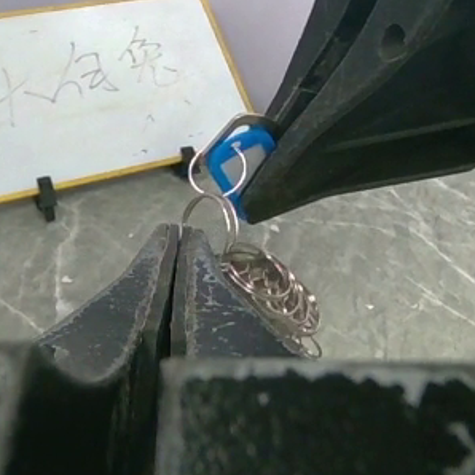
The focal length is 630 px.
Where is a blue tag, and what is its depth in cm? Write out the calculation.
Position in the image: (231, 172)
Edges: (219, 188), (273, 150)
Size in pixels = √((273 − 219)² + (188 − 150)²) = 66 px
True size ≈ 2.2 cm
Depth = focal length × true size ÷ size in pixels = 630 × 2.2 ÷ 66 = 21.0 cm
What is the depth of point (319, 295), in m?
0.511
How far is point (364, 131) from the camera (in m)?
0.190
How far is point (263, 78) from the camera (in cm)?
81.4
